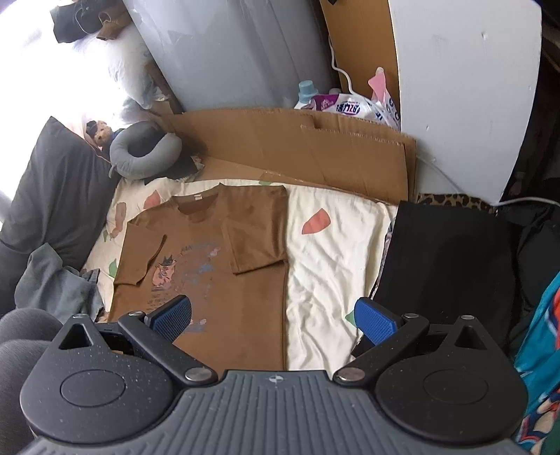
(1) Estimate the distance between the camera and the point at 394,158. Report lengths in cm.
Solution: 45.1cm, roughly.
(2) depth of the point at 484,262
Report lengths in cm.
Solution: Around 34.8cm.
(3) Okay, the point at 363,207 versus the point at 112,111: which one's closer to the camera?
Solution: It looks like the point at 363,207 is nearer.
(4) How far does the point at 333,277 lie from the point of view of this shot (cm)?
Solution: Maybe 52.6cm.
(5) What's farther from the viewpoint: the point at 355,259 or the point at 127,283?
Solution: The point at 127,283.
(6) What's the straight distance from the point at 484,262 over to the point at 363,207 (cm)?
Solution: approx 31.9cm
